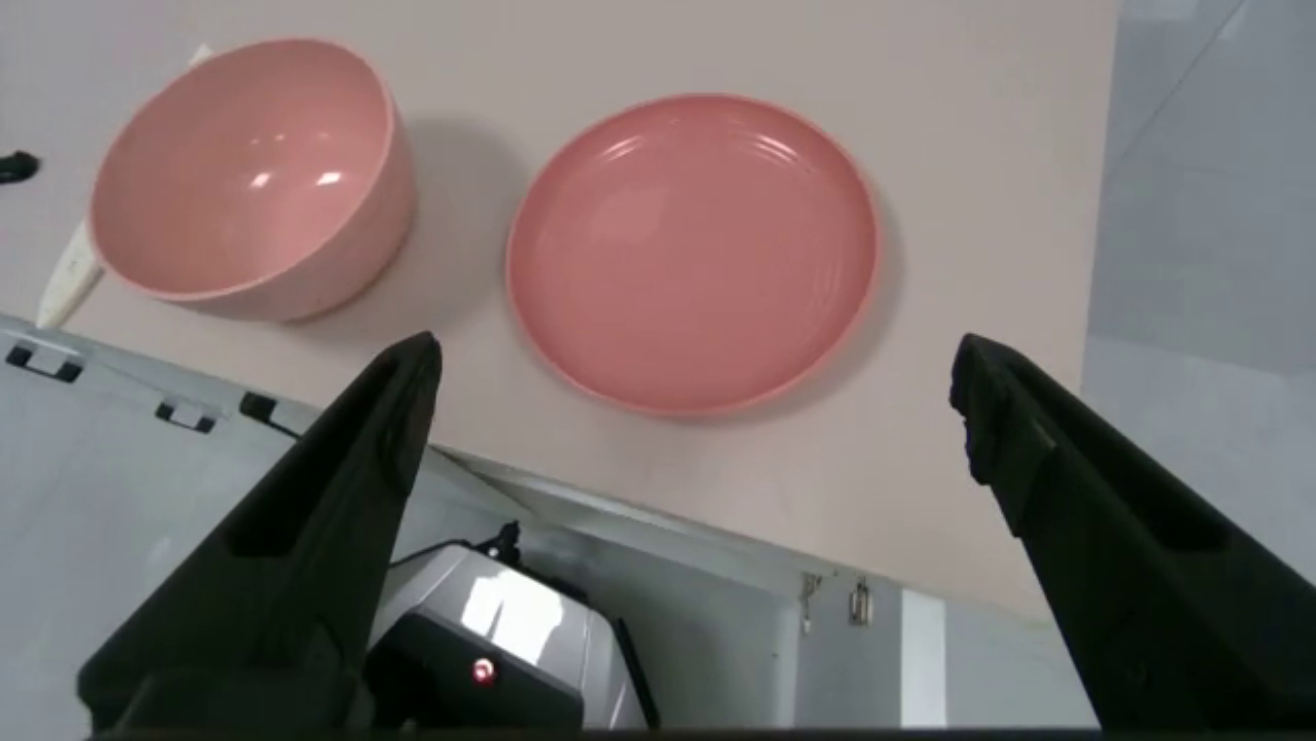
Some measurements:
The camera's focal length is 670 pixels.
How about the pink plate at <691, 243>, does it exceed 10 cm across?
A) No B) Yes
B
How far does the pink plate at <691, 243> lie from the point of view of this shot?
A) 47.3 cm B) 31.8 cm C) 21.3 cm D) 70.3 cm
B
Estimate the distance between the camera and the white knife at <75, 274>.
A) 61.8 cm B) 35.9 cm
B
